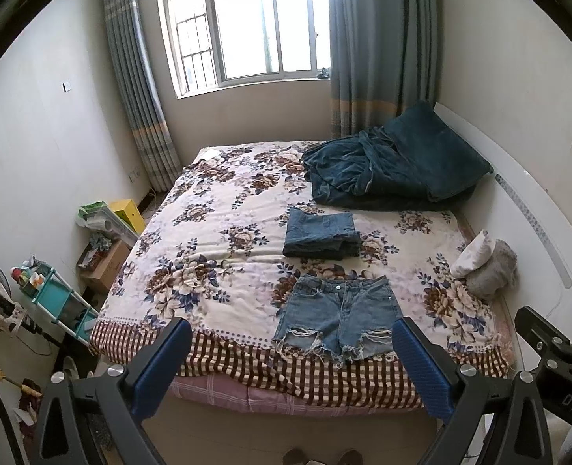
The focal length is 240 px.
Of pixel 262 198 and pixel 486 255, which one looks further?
pixel 262 198

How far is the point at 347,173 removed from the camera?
1.186 meters

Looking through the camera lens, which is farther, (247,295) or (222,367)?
(247,295)

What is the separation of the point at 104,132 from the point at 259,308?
1977 millimetres

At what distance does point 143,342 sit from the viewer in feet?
2.302

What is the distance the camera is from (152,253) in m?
1.042

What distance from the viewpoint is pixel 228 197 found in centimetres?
129.9

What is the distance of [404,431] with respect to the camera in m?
0.729

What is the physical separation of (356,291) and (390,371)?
12.16 inches

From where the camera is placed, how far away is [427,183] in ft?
3.430

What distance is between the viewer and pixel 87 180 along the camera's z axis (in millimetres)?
1413

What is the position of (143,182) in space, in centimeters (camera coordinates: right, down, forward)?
(-145.3, -52.5, 213.7)

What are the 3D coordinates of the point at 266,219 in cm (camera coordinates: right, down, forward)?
(-8.9, -6.0, 113.4)

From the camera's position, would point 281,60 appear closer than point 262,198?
No

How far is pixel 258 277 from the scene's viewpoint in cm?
89.3

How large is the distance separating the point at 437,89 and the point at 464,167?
3.049ft

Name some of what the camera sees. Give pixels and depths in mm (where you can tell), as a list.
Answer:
- crumpled teal blanket [392, 168]: 1117 mm
- teal cart [57, 295]
- bed [211, 255]: 992 mm
- white headboard [546, 224]

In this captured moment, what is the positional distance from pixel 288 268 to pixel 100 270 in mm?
1388
